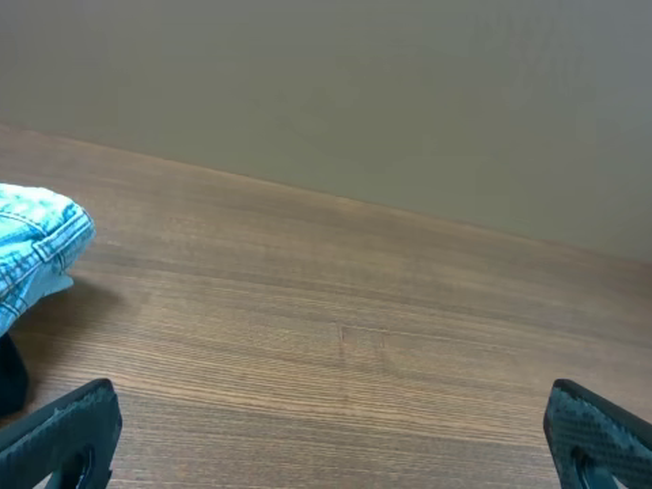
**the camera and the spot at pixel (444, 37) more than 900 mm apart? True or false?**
false

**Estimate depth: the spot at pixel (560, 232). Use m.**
That's 0.672 m.

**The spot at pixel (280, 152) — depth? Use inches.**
Roughly 23.2 in.

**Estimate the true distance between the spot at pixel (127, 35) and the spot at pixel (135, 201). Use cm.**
Somewhere around 19.8 cm.

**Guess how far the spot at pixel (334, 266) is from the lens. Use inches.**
The depth is 18.3 in.

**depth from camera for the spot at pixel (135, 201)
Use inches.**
The camera is 18.9 in from the spot at pixel (135, 201).

